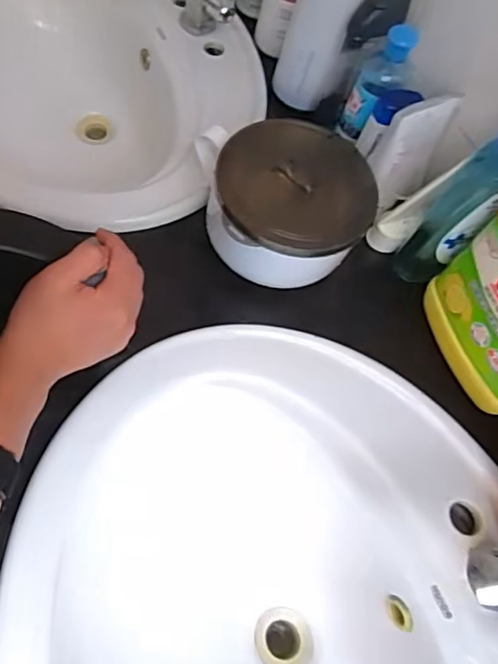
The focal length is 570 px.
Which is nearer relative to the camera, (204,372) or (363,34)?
(204,372)

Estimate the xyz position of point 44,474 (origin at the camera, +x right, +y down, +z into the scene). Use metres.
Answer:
(-0.182, 0.123, 0.478)

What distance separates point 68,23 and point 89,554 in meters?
0.687

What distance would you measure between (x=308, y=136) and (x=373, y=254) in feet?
0.513

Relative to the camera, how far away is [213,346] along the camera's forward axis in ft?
1.794

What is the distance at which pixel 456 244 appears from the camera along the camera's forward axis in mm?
580

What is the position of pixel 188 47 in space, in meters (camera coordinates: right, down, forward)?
(-0.086, -0.376, 0.732)

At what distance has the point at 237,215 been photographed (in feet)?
1.710

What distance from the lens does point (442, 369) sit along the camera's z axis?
0.583 m

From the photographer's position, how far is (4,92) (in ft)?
2.577

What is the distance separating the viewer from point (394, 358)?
0.574m

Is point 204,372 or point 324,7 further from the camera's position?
point 324,7

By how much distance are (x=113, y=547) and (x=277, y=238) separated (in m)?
0.316

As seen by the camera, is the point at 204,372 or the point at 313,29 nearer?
the point at 204,372

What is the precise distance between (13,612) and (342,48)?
0.659 m

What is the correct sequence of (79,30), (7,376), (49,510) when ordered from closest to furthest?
(7,376)
(49,510)
(79,30)

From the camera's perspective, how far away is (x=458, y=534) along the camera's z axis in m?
0.521

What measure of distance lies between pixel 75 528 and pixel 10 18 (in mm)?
685

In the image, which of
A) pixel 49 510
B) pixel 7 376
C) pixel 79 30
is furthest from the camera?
pixel 79 30

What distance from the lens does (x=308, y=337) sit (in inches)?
22.39

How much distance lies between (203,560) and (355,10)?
1.906 feet

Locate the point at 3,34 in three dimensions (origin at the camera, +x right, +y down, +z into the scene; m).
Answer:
(-0.353, -0.424, 0.749)

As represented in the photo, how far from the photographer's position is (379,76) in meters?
0.609
